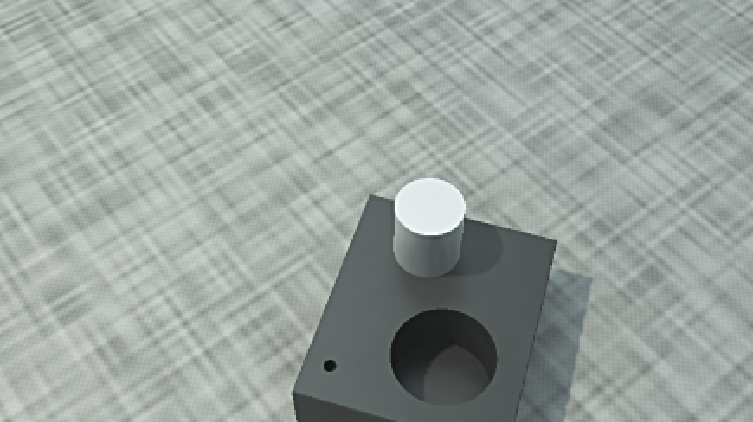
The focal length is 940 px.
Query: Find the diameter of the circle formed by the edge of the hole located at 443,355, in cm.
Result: roughly 4 cm
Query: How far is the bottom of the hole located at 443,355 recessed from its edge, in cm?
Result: roughly 3 cm
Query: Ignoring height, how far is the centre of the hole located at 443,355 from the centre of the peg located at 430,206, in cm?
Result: roughly 5 cm
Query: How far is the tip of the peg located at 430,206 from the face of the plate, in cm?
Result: roughly 3 cm
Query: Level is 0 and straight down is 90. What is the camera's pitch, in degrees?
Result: roughly 54°
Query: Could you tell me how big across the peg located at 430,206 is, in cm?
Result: roughly 3 cm
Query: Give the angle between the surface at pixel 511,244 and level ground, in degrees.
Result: roughly 0°
